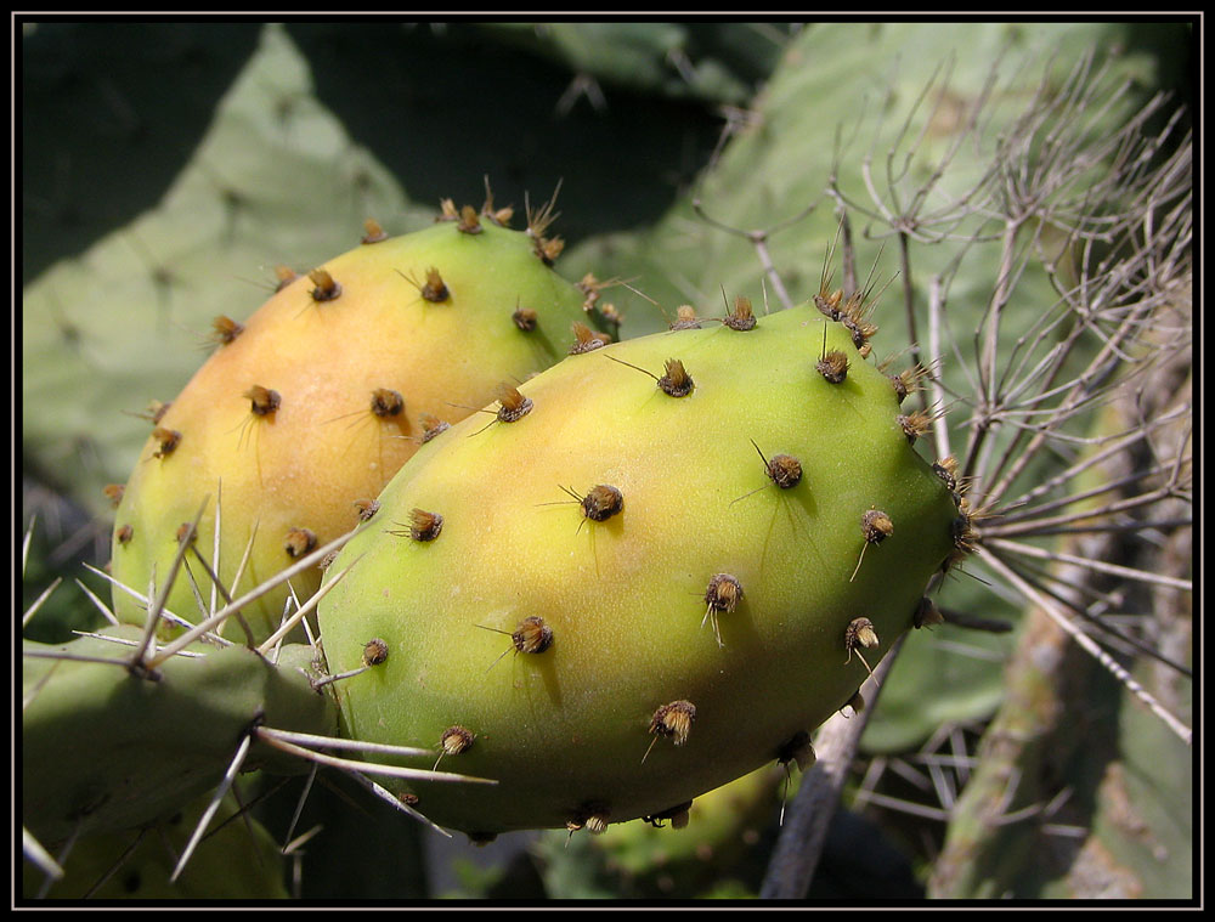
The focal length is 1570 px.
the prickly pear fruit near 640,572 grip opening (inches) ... 1.8
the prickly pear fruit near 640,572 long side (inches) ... 2.7
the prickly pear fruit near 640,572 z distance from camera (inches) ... 6.3
